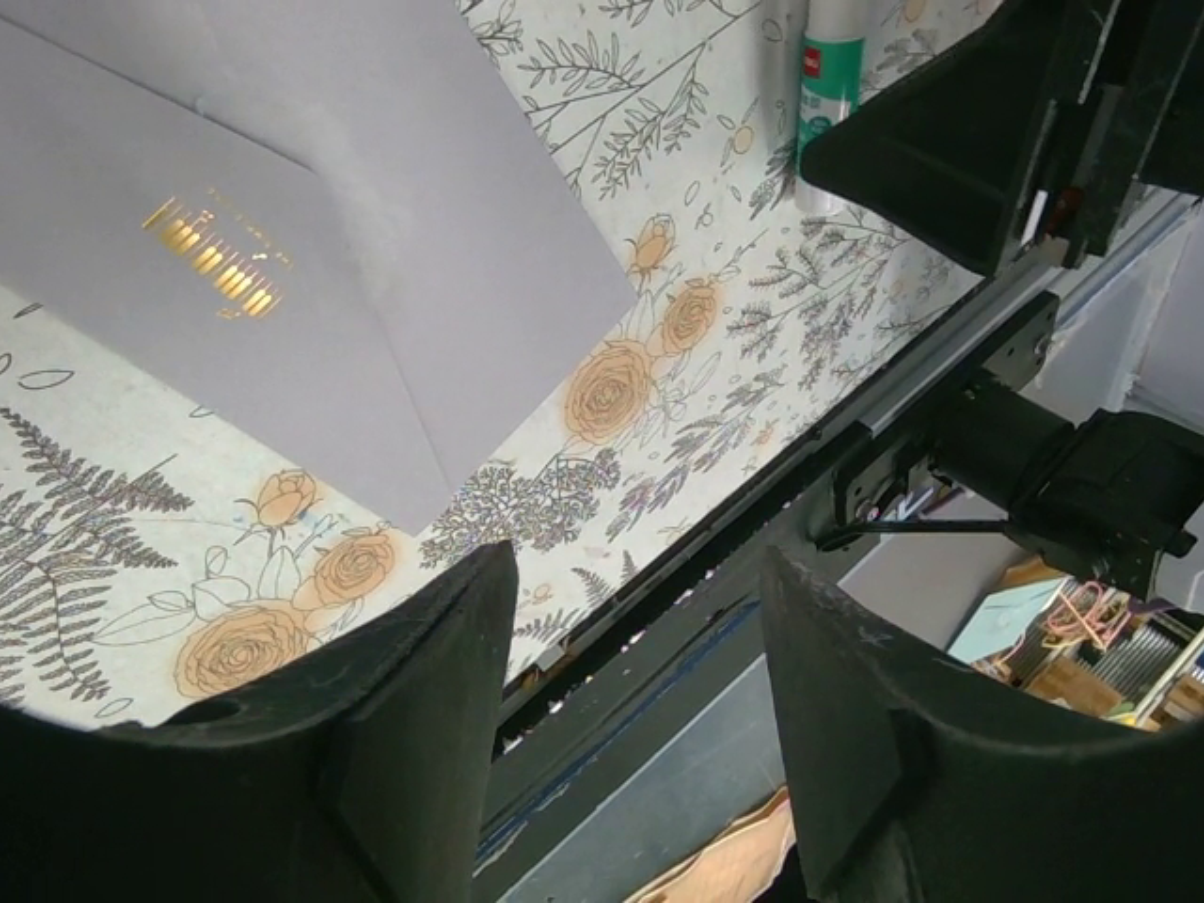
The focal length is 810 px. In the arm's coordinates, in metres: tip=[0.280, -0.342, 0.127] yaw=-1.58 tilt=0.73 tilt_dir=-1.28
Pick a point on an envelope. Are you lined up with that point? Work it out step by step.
Envelope: at (249, 177)
Going straight down, the gripper lands at: (362, 330)
Offset right in the image ≈ -0.016 m
Offset up in the image ≈ 0.045 m
Image right, in the arm's axes = (cos(yaw), sin(yaw)) = (cos(-1.58), sin(-1.58)) = (-0.009, -1.000)
Image up, in the arm's axes = (-sin(yaw), cos(yaw)) = (1.000, -0.009)
Move = offset right × image right + offset up × image up = -0.016 × (-0.009, -1.000) + 0.045 × (1.000, -0.009) = (0.045, 0.016) m
Goal = tip + move = (0.280, -0.342) + (0.045, 0.016) = (0.325, -0.326) m
Distance to move = √(0.045² + 0.016²) = 0.048 m
Lined up (within 0.02 m)? 0.048 ≥ 0.02, so no
